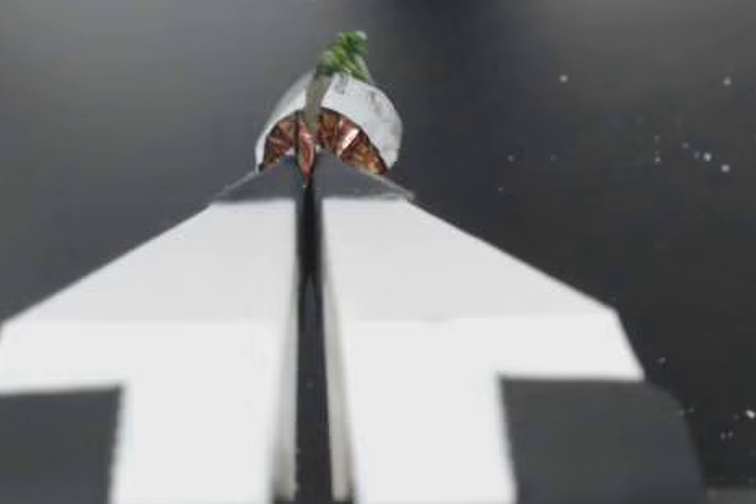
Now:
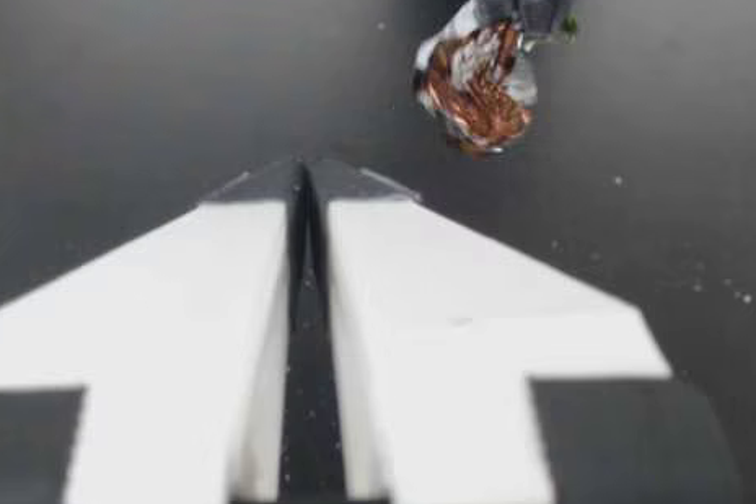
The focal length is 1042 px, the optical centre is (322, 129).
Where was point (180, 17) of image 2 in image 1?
[129, 44]
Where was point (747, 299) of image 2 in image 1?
[714, 157]
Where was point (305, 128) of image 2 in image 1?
[263, 114]
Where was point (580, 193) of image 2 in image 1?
[535, 100]
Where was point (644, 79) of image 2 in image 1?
out of view
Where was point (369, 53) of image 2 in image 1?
[310, 25]
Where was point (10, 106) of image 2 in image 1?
out of view
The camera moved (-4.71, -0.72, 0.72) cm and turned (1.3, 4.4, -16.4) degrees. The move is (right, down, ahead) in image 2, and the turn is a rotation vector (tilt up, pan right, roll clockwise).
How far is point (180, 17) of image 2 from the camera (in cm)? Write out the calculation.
In image 1: (129, 44)
Lens distortion: small
With the camera's turn undone = (129, 44) rotated by (-1.3, -4.4, 16.4) degrees = (76, 3)
Parallax in x = 76 - 180 = -104 px
Pixels from centre = 76 - 322 = -246 px
Depth = (focal length × move right - pixels from centre × move ahead) / parallax = (1042 × (-4.71) - (-246) × 0.72) / (-104) = (-4907.82 - (-177.12)) / (-104) = -4730.7 / (-104) = 45.5 cm
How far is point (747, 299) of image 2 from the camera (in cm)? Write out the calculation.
In image 1: (714, 157)
Lens distortion: small
With the camera's turn undone = (714, 157) rotated by (-1.3, -4.4, 16.4) degrees = (600, 275)
Parallax in x = 600 - 747 = -147 px
Pixels from centre = 600 - 322 = 278 px
Depth = (focal length × move right - pixels from centre × move ahead) / parallax = (1042 × (-4.71) - 278 × 0.72) / (-147) = (-4907.82 - 200.16) / (-147) = -5107.98 / (-147) = 34.7 cm
